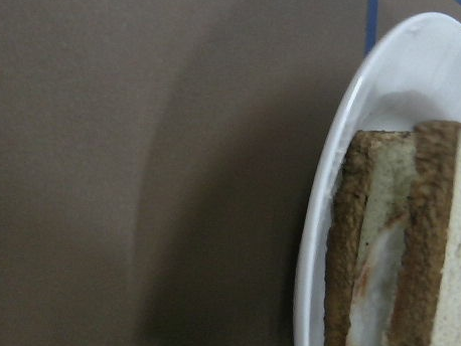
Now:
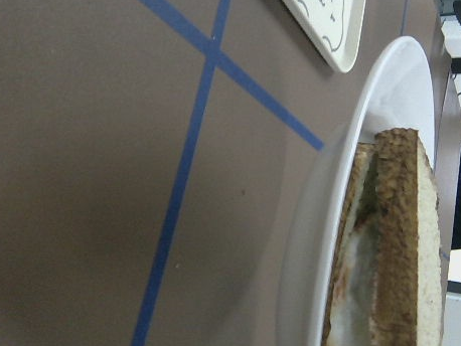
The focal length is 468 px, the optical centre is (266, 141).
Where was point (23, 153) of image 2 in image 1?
[238, 52]
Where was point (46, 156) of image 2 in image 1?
[256, 53]
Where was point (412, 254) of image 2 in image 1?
moved
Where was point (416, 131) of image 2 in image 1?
moved
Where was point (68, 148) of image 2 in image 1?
[272, 43]
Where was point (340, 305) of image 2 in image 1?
moved
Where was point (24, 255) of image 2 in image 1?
[256, 152]
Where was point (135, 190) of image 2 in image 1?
[332, 82]
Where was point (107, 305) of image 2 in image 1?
hidden
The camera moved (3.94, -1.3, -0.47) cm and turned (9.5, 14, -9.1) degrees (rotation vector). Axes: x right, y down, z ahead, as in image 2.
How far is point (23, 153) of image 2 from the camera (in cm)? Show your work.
In image 1: (238, 52)
Lens distortion: small
Without the rotation = (238, 52) rotated by (-9.5, -14, 9.1) degrees = (130, 116)
Disparity in x = 130 - 23 = 107 px
Pixels from centre = 130 - 266 = -136 px
Depth = (focal length × move right - pixels from centre × move ahead) / disparity = (468 × 3.94 - (-136) × (-0.47)) / 107 = (1843.92 - 63.92) / 107 = 1780 / 107 = 16.6 cm
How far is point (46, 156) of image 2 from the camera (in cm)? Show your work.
In image 1: (256, 53)
Lens distortion: small
Without the rotation = (256, 53) rotated by (-9.5, -14, 9.1) degrees = (148, 120)
Disparity in x = 148 - 46 = 102 px
Pixels from centre = 148 - 266 = -118 px
Depth = (focal length × move right - pixels from centre × move ahead) / disparity = (468 × 3.94 - (-118) × (-0.47)) / 102 = (1843.92 - 55.46) / 102 = 1788.46 / 102 = 17.5 cm
